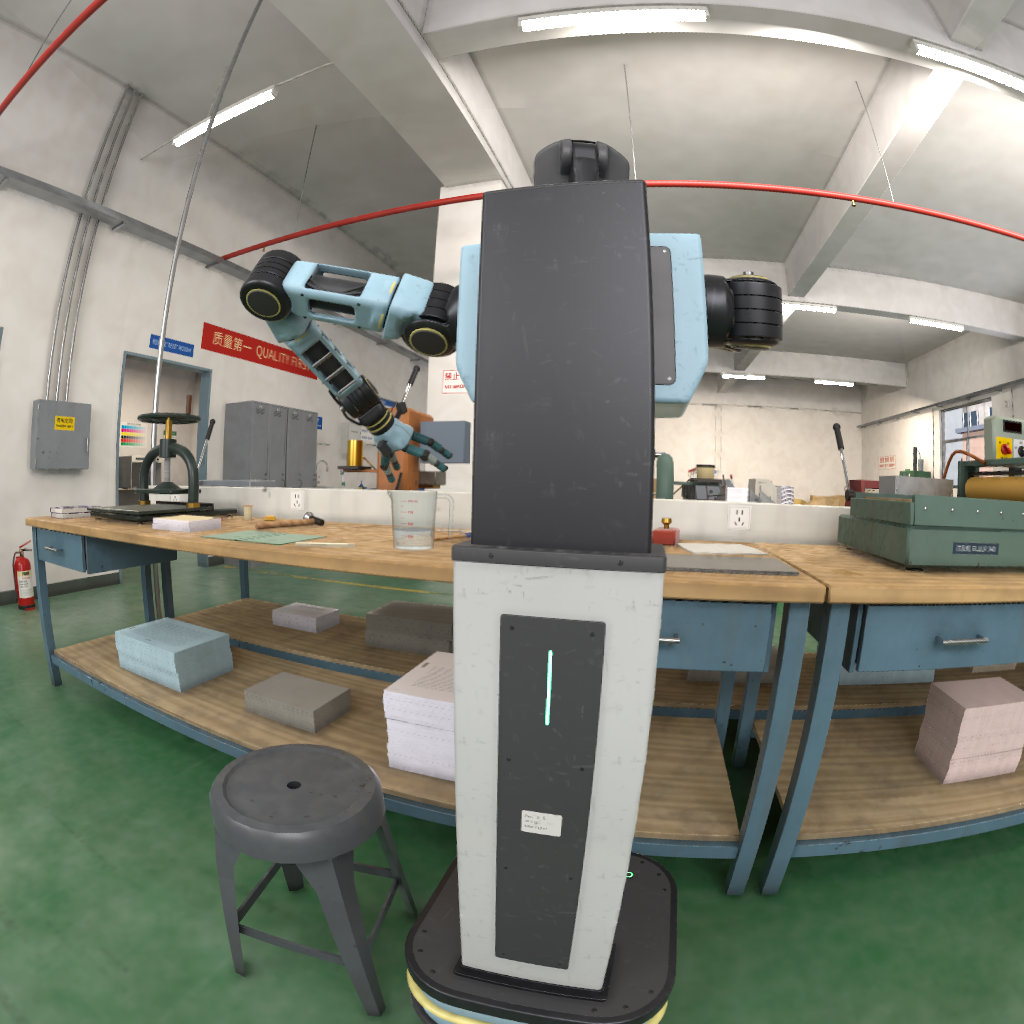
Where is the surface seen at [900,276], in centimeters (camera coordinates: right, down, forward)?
(668.7, -405.4, 641.1)

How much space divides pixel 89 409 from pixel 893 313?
10856 mm

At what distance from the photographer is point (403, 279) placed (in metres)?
0.710

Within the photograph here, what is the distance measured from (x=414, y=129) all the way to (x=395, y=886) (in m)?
4.868

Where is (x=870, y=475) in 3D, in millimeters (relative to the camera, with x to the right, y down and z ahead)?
(11849, -1206, 14105)

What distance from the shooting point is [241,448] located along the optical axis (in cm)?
499.2

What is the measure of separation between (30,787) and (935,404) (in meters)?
15.154

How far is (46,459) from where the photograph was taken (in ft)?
9.371

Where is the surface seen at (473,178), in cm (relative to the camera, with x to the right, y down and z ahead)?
(-38.9, -336.7, 442.8)

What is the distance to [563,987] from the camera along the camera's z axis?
51.2cm

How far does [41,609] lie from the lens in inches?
63.81

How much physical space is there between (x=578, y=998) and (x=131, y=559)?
208.8cm

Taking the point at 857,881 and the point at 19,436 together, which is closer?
the point at 857,881

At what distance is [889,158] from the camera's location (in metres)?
3.065

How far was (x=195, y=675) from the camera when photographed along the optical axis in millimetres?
1636

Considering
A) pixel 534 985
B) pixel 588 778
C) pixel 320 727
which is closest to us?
pixel 588 778

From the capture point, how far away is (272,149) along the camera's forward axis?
442.8 centimetres

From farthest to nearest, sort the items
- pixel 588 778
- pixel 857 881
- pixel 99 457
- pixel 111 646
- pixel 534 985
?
pixel 99 457 > pixel 111 646 > pixel 857 881 > pixel 534 985 > pixel 588 778

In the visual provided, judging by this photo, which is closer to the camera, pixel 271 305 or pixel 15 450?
pixel 271 305

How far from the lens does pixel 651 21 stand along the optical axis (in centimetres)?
220.0

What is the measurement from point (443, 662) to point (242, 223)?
587.4cm

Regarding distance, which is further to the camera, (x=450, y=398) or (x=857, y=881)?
(x=450, y=398)

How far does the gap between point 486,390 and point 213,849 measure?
4.478 ft
